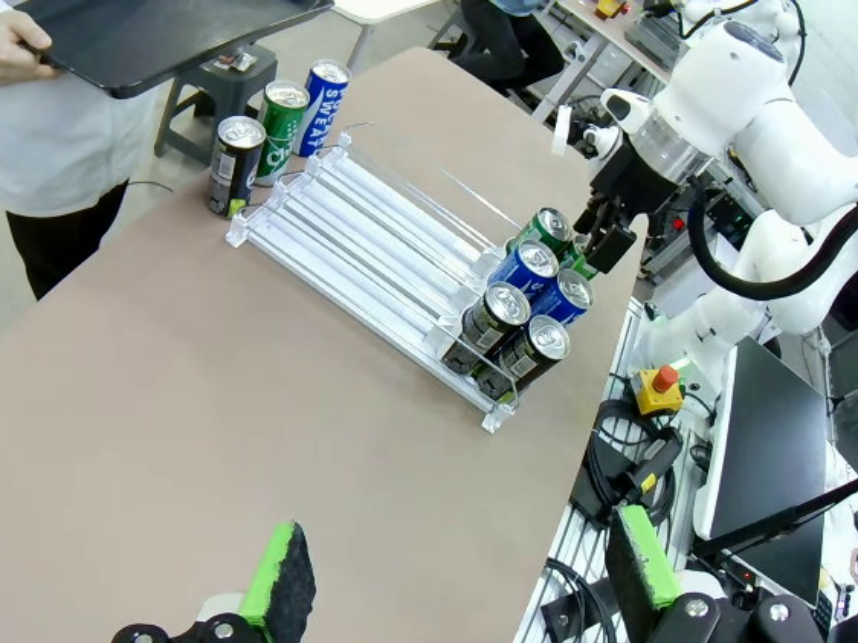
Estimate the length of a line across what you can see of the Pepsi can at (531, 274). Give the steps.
Physical span ≈ 5.1 cm
Edges: (508, 256), (545, 285)
Span in the image = √((545 − 508)² + (285 − 256)²) = 47 px
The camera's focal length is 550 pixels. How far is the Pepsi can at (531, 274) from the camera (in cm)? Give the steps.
Depth = focal length × physical span ÷ span in the image = 550 × 5.1 ÷ 47 = 59.7 cm
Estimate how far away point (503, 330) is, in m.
0.545
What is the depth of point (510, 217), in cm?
83.0
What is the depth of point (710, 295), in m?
0.910
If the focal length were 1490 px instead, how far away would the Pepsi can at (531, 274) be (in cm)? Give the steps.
Depth = focal length × physical span ÷ span in the image = 1490 × 5.1 ÷ 47 = 161.7 cm
